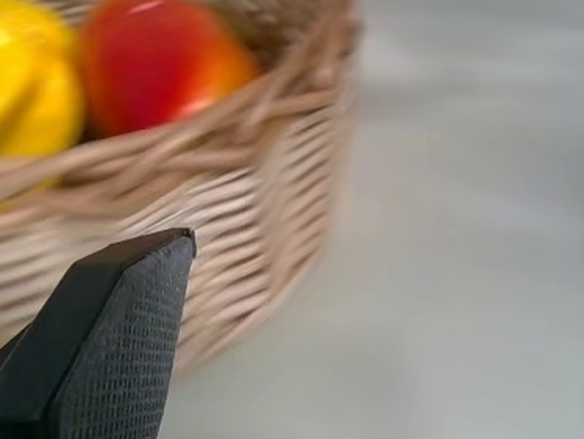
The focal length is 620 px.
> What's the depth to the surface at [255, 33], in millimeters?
260 mm
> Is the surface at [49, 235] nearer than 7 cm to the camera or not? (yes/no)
no
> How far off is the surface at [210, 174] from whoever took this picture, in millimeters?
151 mm
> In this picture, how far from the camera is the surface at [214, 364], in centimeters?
21 cm
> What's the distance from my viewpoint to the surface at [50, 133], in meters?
0.21 m
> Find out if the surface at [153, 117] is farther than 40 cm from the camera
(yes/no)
no
